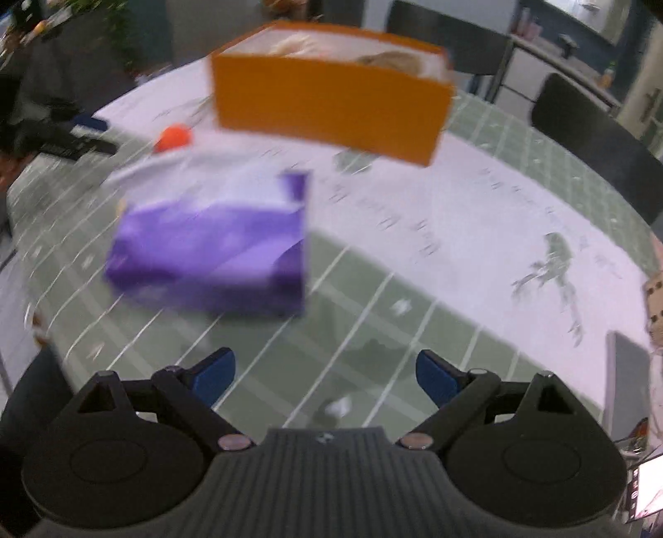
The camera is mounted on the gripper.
Along the camera's viewing axis, the spot at pixel 197,275 is one hundred ninety-two millimetres out.
From where the picture was taken, the spot at pixel 499,340 is about two hundred fifty-three millimetres away.
From the camera, the spot at pixel 337,206 is more distant than the spot at pixel 197,176 by one hundred thirty-one millimetres.
